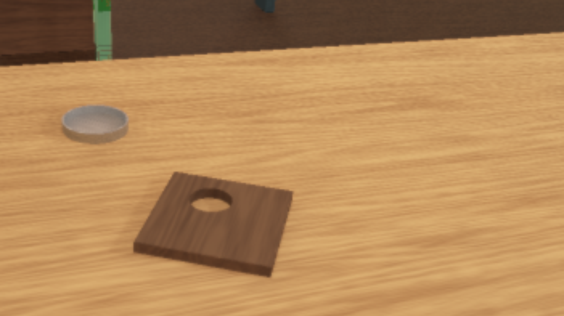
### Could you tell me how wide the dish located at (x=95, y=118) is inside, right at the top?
1.9 in

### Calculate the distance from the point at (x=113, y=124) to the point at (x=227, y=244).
7.4 in

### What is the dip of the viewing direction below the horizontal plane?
29°

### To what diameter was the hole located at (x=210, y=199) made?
1.1 in

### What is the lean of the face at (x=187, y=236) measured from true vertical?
90°

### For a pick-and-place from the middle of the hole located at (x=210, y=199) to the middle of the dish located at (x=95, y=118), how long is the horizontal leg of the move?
5.7 in

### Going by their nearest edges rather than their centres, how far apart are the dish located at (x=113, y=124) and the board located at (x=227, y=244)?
2.9 in

